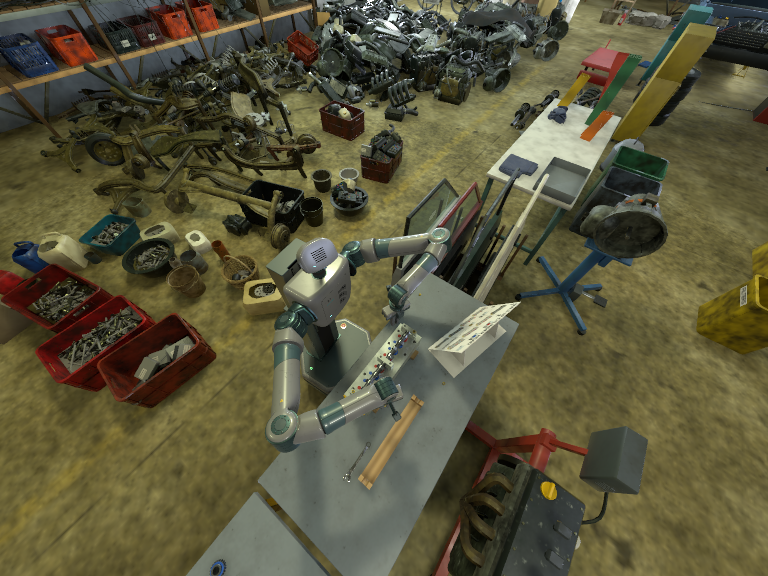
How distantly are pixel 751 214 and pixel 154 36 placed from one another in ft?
28.87

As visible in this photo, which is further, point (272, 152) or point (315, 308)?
point (272, 152)

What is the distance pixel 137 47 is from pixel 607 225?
6.67 m

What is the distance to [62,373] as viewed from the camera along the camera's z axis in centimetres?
200.7

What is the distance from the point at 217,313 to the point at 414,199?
2.53 m

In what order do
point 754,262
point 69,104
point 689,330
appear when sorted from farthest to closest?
point 69,104 > point 754,262 > point 689,330

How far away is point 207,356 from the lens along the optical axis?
7.272 feet

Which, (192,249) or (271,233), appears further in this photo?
(192,249)

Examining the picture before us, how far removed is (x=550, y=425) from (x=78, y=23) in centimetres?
793.4

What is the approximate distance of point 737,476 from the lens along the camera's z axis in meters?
1.93

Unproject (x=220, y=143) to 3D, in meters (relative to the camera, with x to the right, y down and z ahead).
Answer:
(-2.091, -1.848, 3.535)

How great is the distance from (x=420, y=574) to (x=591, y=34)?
38.228 ft

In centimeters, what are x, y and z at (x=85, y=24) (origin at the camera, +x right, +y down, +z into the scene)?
(-456.1, -402.6, 422.3)

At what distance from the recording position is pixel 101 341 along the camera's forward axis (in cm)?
211.7

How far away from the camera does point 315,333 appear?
5.757ft

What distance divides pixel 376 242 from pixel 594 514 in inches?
88.56

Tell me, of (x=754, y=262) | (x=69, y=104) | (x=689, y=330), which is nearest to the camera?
(x=689, y=330)

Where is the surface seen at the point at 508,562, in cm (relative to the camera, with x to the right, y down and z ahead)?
(42.1, 92.7, 93.4)

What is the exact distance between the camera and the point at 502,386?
2.24 m

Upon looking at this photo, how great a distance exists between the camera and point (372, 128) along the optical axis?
444.4 centimetres

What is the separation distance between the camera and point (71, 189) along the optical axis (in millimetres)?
3446

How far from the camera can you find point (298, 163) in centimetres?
345.2

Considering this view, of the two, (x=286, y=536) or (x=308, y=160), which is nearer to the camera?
(x=286, y=536)
